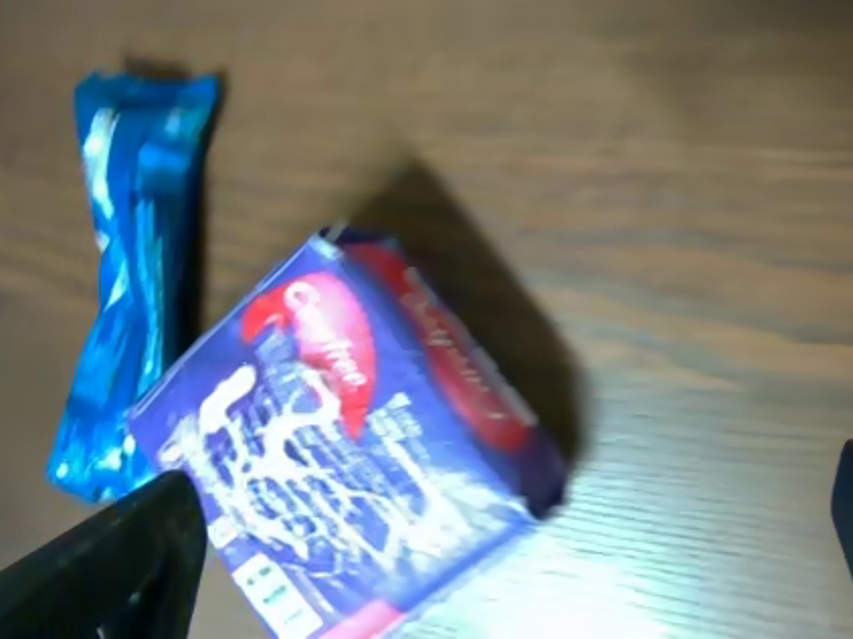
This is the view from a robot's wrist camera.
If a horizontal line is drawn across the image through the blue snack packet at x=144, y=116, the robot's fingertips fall below it.
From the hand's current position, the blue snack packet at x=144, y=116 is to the left.
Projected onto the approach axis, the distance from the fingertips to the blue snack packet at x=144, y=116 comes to 200 millimeters.
